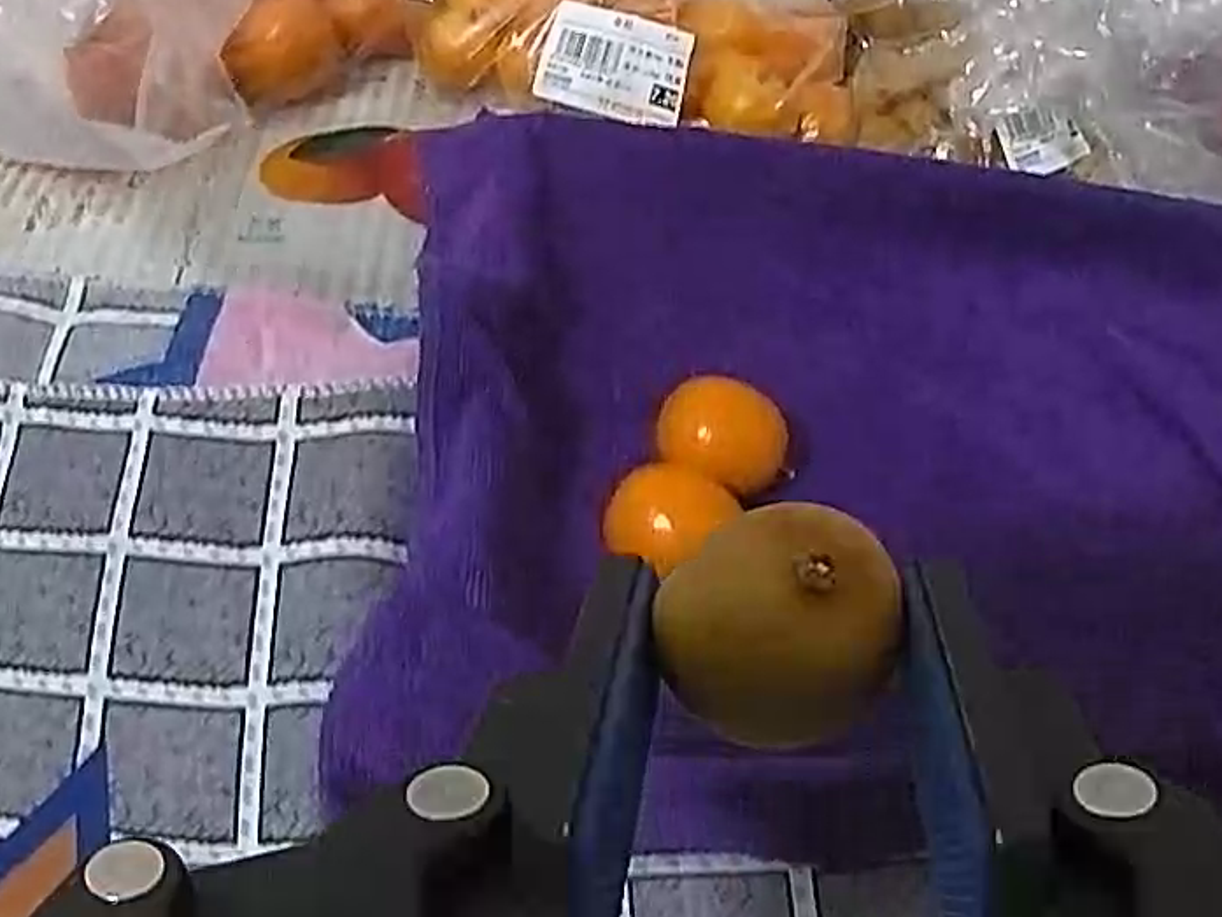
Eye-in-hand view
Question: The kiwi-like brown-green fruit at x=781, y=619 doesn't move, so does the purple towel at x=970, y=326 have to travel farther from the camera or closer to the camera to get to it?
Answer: closer

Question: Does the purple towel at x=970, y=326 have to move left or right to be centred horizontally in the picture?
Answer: left

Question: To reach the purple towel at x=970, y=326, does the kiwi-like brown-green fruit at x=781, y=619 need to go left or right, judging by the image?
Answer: right

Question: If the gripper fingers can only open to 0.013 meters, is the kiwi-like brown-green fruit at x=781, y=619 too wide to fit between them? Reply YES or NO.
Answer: YES

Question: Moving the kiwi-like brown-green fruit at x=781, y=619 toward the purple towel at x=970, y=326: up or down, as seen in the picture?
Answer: up

